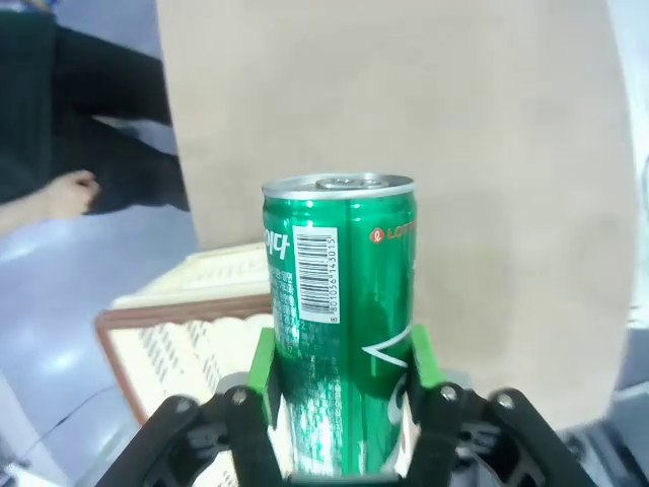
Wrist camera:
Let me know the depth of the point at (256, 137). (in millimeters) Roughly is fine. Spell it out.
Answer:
four hundred seventeen millimetres
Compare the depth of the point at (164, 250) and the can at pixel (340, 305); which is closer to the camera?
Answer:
the can at pixel (340, 305)
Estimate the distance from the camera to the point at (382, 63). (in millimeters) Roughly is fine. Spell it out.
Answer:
three hundred seventy-five millimetres
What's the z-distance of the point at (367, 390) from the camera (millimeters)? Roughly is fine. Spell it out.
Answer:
one hundred fifteen millimetres
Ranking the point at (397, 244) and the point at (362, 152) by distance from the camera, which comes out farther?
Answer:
the point at (362, 152)
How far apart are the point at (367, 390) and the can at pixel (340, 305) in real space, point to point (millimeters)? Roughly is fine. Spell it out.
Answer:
thirty-two millimetres
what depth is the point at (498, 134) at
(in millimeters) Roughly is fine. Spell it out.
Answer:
three hundred seventy-seven millimetres
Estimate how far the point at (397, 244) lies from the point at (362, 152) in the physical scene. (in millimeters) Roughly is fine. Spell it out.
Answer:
three hundred seventeen millimetres
